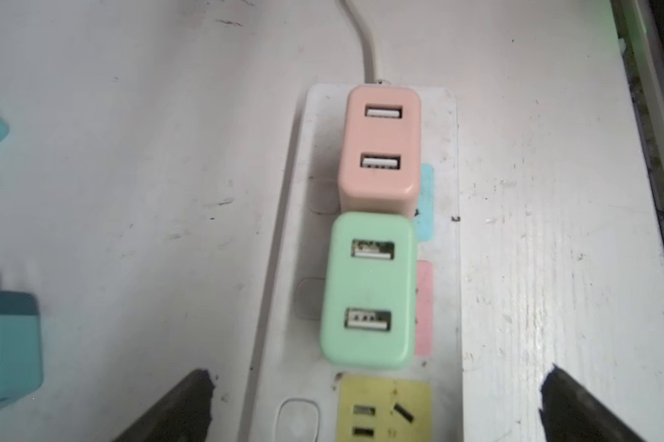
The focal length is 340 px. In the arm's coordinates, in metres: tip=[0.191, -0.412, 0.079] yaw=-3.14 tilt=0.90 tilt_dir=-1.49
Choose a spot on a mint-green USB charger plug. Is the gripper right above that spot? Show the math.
Mint-green USB charger plug: at (368, 318)
Going straight down, the gripper lands at: (380, 378)
Offset right in the image ~ 0.000 m
Offset up in the image ~ 0.016 m
Image right, in the arm's axes = (cos(yaw), sin(yaw)) = (cos(-3.14), sin(-3.14)) = (-1.000, -0.002)
Image up, in the arm's axes = (-sin(yaw), cos(yaw)) = (0.002, -1.000)
Move = offset right * image right + offset up * image up = 0.000 * (-1.000, -0.002) + 0.016 * (0.002, -1.000) = (0.000, -0.016) m
Target = tip + move = (0.191, -0.412) + (0.000, -0.016) = (0.191, -0.428) m
Length of the move = sqrt(0.000**2 + (-0.016)**2) = 0.016 m
Lined up (within 0.02 m)? 0.016 < 0.02, so yes
